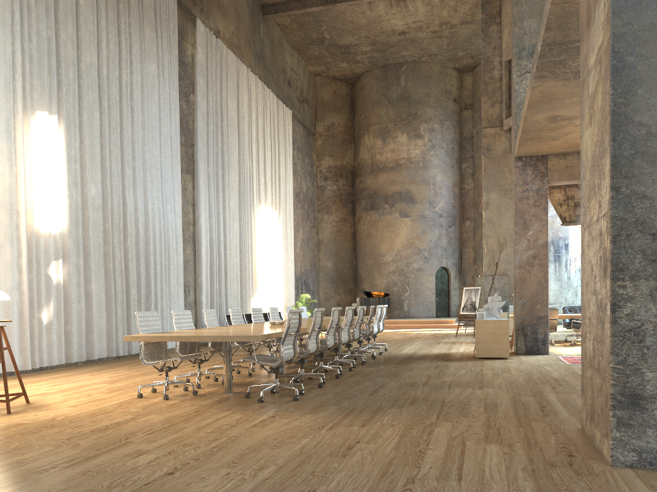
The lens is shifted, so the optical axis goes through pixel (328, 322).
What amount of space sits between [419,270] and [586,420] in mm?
20776

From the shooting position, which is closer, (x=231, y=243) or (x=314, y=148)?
(x=231, y=243)

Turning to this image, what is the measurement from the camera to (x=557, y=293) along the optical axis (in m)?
23.5

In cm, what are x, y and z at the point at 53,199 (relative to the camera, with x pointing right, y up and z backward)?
(-479, 214, -983)

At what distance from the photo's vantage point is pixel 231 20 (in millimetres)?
17283

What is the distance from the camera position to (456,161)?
84.0 ft

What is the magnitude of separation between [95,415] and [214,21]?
46.9 ft

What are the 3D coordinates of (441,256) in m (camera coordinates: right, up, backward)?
(5.05, 2.93, -25.13)

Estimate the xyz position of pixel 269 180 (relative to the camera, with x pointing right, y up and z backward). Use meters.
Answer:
(-2.07, 4.98, -19.84)

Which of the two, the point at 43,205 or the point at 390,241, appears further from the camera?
the point at 390,241

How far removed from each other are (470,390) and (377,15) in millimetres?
18316

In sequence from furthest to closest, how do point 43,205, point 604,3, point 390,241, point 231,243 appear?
point 390,241, point 231,243, point 43,205, point 604,3

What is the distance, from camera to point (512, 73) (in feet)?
37.2

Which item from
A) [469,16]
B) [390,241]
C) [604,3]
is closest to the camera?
[604,3]

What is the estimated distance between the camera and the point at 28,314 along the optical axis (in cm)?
919

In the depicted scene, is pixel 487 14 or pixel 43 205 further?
pixel 487 14

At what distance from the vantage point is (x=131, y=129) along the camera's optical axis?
1208cm

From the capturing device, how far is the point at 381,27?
21514 mm

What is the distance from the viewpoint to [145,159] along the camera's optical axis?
40.8 feet

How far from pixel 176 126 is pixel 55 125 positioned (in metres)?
4.35

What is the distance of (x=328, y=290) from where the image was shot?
26396mm

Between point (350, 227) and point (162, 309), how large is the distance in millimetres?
15385

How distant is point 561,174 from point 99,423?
935 cm
